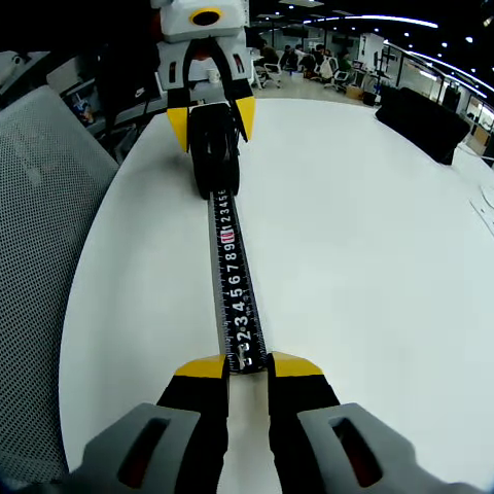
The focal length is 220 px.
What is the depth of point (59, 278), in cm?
17.5
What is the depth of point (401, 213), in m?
0.196
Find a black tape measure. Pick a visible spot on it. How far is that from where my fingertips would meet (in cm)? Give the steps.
Where the fingertips would meet: at (249, 352), depth ~ 12.5 cm
Black tape measure: at (239, 316), depth ~ 13.4 cm
Ahead = object depth - fingertip depth = 13.4 - 12.5 = 0.9 cm
Right of the fingertips ~ -0.6 cm
Down from the fingertips ~ -2.1 cm
Distance = sqrt(ahead**2 + right**2 + down**2) = sqrt(0.9**2 + (-0.6)**2 + (-2.1)**2) = 2.4 cm
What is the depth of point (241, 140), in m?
0.299
